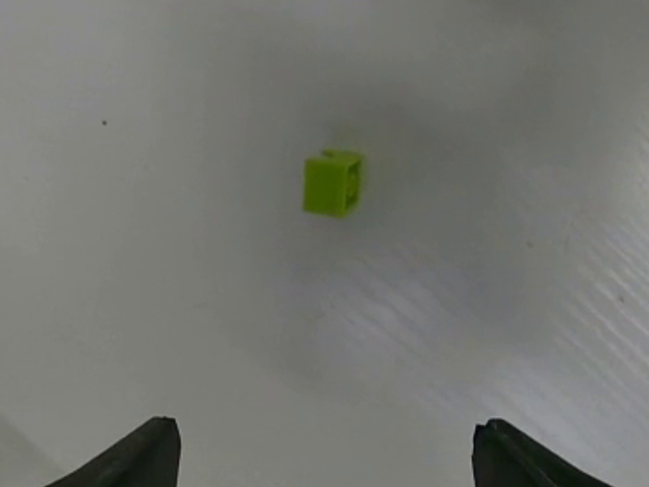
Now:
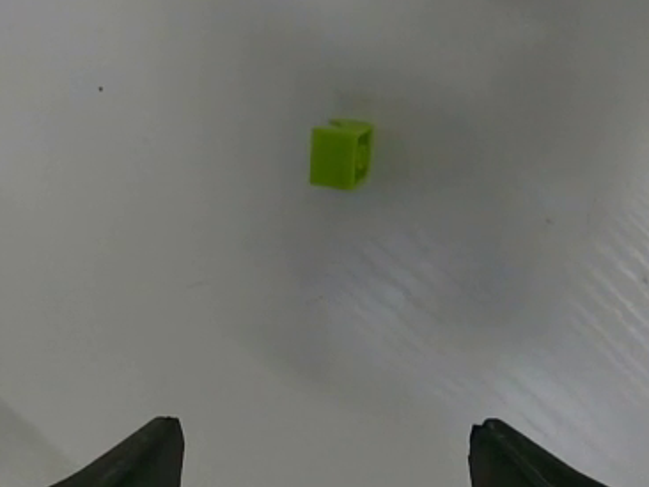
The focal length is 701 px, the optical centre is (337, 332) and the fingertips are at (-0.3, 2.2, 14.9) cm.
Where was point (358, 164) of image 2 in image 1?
[348, 192]
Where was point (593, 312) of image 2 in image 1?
[574, 330]
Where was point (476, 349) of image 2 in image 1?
[462, 364]
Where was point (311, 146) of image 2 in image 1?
[304, 175]
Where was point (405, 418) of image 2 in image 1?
[396, 430]
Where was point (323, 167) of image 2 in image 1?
[315, 196]
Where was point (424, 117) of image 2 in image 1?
[411, 147]
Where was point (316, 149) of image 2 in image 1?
[309, 179]
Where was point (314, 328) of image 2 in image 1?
[309, 344]
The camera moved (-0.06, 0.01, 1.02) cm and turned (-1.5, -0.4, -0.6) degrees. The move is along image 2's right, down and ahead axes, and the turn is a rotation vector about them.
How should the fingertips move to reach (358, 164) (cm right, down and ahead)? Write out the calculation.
In image 1: (348, 192)
Lens distortion: small
Corrected for the turn = (348, 192) rotated by (1.5, 0.4, 0.6) degrees = (355, 173)
Disparity in y = 173 − 164 = 9 px, too small to triangulate
Estimated depth ≈ 19.2 cm
Right of the camera = (x − centre x) × depth ÷ focal length = (358 − 337) × 19.2 ÷ 701 = 0.6 cm
Down from the camera = (y − centre y) × depth ÷ focal length = (164 − 332) × 19.2 ÷ 701 = -4.6 cm
From the fingertips = (right, down, depth) − fingertips = (0.6, -4.6, 19.2) − (-0.3, 2.2, 14.9) = (0.9, -6.8, 4.3) cm
Would closing now pinch that exact spot? no
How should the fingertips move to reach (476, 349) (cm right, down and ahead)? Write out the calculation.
In image 1: (462, 364)
Lens distortion: small
Corrected for the turn = (462, 364) rotated by (1.5, 0.4, 0.6) degrees = (467, 347)
Disparity in x = 467 − 476 = -9 px, too small to triangulate
Estimated depth ≈ 21.5 cm
Right of the camera = (x − centre x) × depth ÷ focal length = (476 − 337) × 21.5 ÷ 701 = 4.3 cm
Down from the camera = (y − centre y) × depth ÷ focal length = (349 − 332) × 21.5 ÷ 701 = 0.5 cm
From the fingertips = (right, down, depth) − fingertips = (4.3, 0.5, 21.5) − (-0.3, 2.2, 14.9) = (4.6, -1.7, 6.6) cm
Would closing now pinch that exact spot? no
